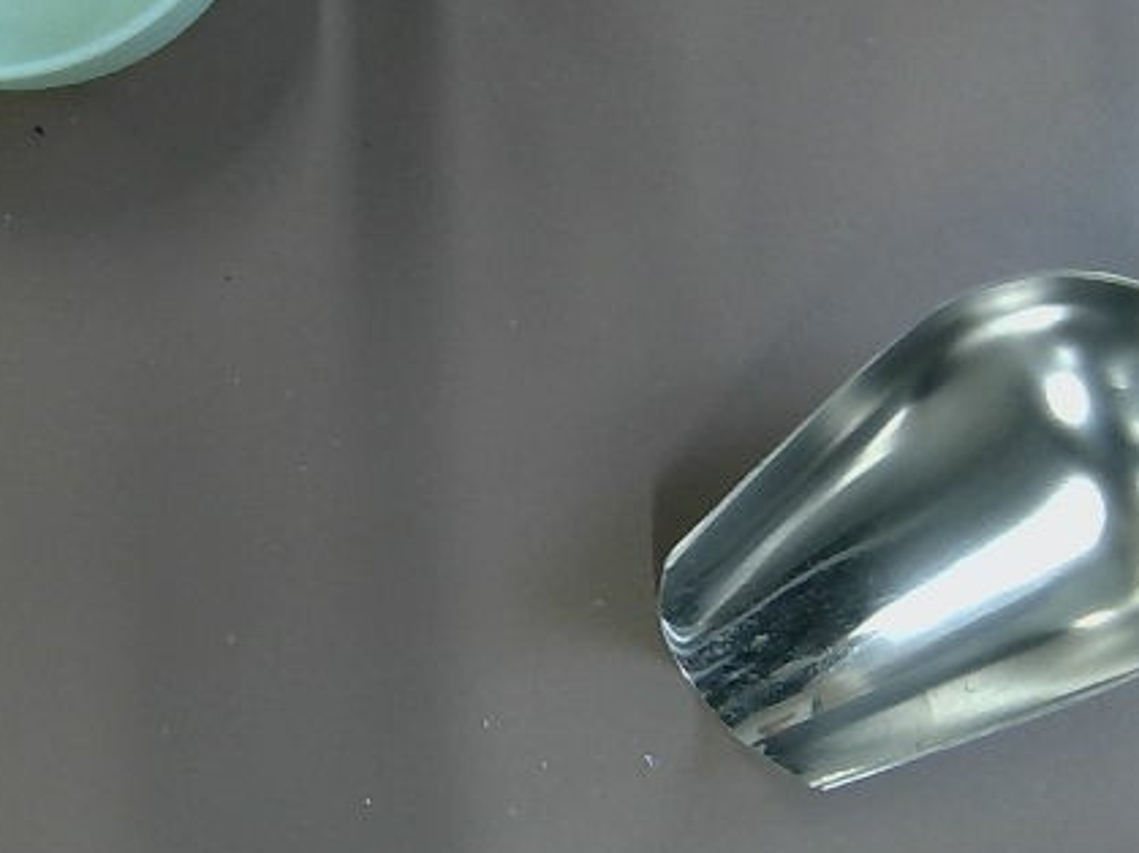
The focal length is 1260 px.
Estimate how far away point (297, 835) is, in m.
0.332
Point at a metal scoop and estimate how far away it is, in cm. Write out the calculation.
Pixel: (990, 525)
Endpoints: (960, 296), (1123, 681)
Size in pixels = √((1123 - 960)² + (681 - 296)²) = 418 px
Actual size ≈ 9.9 cm
Depth = focal length · actual size / size in pixels = 1260 · 9.9 / 418 = 29.8 cm
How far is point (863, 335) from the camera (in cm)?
32.7
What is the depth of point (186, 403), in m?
0.335
